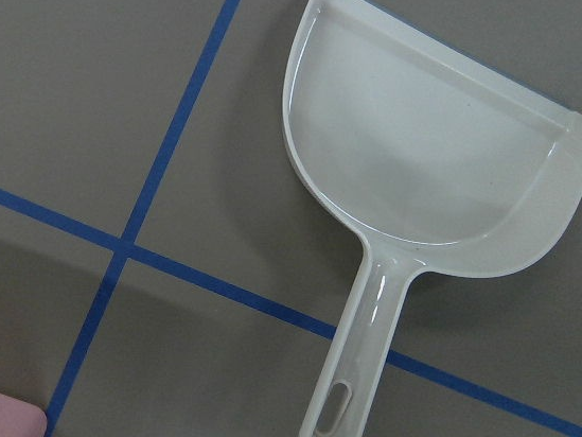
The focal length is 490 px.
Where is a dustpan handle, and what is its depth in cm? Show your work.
Location: (347, 386)
Endpoints: (332, 343), (384, 361)
Size in pixels = sqrt((384 - 332)^2 + (361 - 343)^2) = 55 px
True size: about 3.3 cm
Depth = focal length * true size / size in pixels = 490 * 3.3 / 55 = 29.4 cm
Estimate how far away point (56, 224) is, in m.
0.347
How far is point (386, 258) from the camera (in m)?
0.318
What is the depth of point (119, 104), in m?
0.354
